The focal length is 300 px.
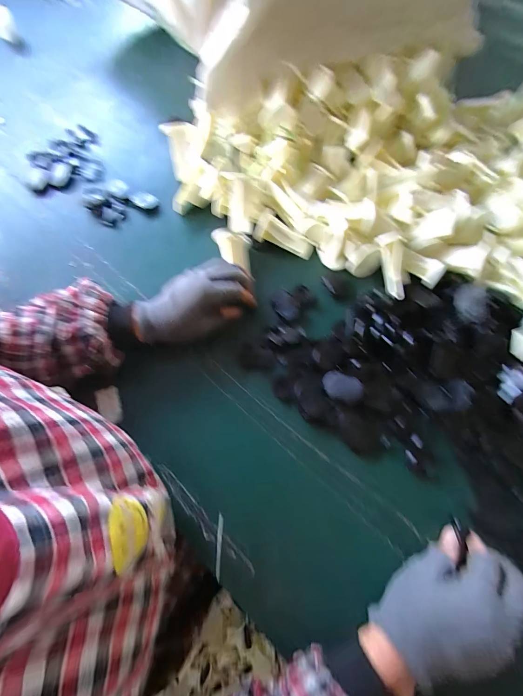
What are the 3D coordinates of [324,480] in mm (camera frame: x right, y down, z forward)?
(71, 151, 336)

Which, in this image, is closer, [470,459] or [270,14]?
[470,459]

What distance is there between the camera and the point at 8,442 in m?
0.160

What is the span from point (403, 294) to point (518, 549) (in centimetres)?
29.5

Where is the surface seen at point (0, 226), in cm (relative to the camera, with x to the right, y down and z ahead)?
(-39.3, -18.3, 44.5)

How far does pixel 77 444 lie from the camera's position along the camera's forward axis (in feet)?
0.633

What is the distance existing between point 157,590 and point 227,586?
0.117 meters

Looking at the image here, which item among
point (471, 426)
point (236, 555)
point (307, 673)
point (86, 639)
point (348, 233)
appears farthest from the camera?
point (348, 233)

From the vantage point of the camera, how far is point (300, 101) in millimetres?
418

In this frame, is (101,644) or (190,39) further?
(190,39)

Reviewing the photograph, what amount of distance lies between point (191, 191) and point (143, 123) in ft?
0.755

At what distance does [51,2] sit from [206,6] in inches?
26.70

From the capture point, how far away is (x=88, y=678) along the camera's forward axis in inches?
5.90

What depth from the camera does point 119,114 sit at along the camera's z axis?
0.562 m

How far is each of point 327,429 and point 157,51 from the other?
0.764 metres

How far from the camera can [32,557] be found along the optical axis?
0.105 m

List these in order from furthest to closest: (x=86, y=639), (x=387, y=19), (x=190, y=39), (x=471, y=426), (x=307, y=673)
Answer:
(x=387, y=19) > (x=190, y=39) > (x=471, y=426) > (x=307, y=673) > (x=86, y=639)

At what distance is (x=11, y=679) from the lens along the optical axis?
0.407ft

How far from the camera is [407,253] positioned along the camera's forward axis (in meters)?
0.399

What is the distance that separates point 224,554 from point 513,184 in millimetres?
591

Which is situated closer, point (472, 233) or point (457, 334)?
point (457, 334)

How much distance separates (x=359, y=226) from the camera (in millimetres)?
392

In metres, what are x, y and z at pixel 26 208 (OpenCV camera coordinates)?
(-0.369, -0.219, 0.463)
